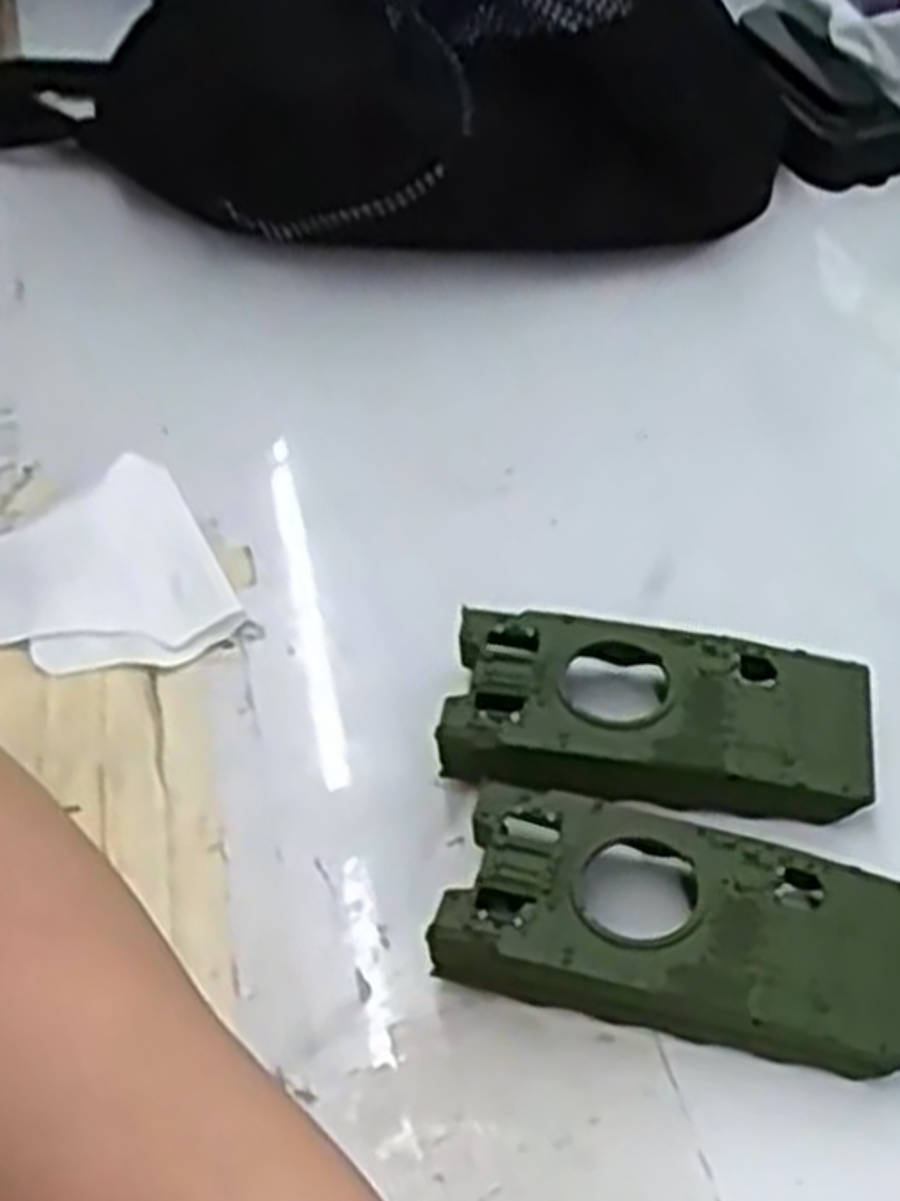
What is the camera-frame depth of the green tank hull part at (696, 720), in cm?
34.7
